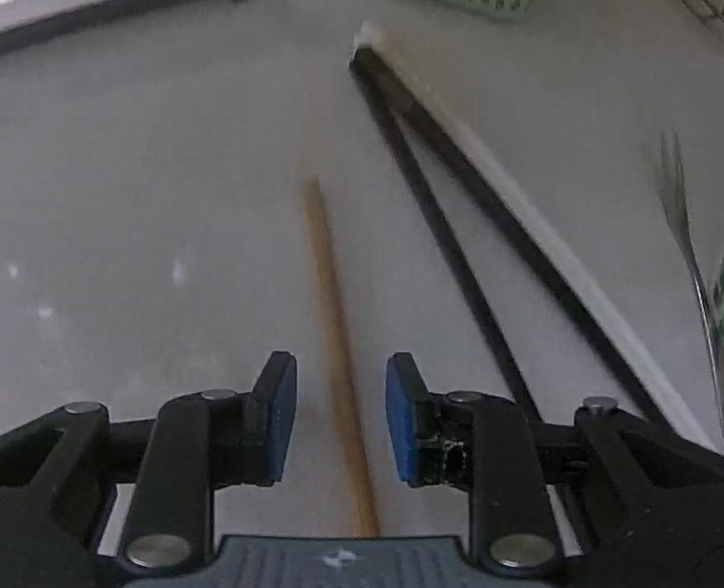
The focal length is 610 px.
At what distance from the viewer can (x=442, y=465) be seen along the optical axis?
109 mm

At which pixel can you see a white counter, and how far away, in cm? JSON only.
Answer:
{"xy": [31, 218], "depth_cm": 21.1}

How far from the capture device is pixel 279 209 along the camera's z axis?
0.22 m

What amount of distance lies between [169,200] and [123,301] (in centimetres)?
4.3

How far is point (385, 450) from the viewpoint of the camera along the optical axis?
17.8 cm

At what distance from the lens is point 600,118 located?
24.8 cm

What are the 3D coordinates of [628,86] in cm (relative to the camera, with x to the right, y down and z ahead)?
(12.6, -9.4, 25.9)

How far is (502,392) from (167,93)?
17.9 centimetres

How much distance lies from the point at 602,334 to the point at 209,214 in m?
0.14

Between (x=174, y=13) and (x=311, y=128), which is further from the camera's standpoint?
(x=174, y=13)

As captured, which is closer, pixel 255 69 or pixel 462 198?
pixel 462 198

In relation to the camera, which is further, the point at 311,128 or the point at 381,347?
the point at 311,128

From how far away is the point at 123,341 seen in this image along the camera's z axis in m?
0.19

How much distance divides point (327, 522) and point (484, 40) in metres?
0.22

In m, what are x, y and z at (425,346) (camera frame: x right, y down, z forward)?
(0.020, 0.017, 0.195)

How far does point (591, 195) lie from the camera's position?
22.7cm

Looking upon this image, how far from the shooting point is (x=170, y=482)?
0.254 feet

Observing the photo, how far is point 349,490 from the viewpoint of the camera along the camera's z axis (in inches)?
6.79
